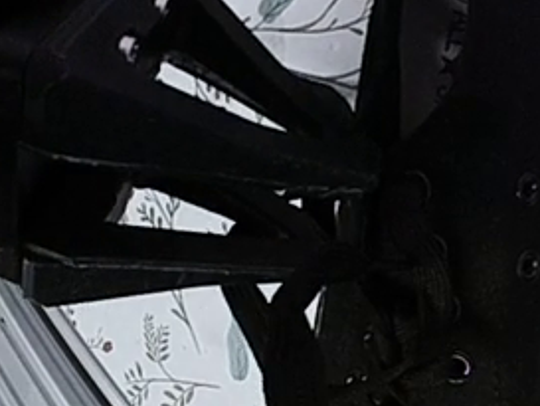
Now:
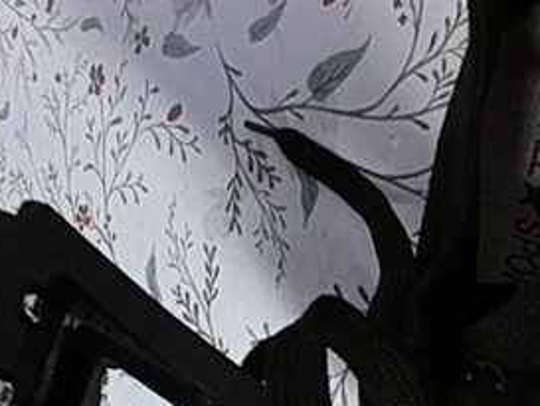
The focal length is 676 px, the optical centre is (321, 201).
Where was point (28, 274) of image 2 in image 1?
moved
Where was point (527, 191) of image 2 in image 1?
[444, 63]
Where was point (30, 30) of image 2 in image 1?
out of view
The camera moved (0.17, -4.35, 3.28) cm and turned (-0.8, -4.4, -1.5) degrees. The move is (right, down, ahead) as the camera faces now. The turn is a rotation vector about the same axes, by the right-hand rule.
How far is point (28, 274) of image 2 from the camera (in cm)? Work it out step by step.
In image 1: it moved, so can't triangulate
Depth by eye ≈ 14.1 cm
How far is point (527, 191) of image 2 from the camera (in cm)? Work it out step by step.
In image 1: (444, 63)
Lens distortion: too large to triangulate
Depth by eye ≈ 17.5 cm
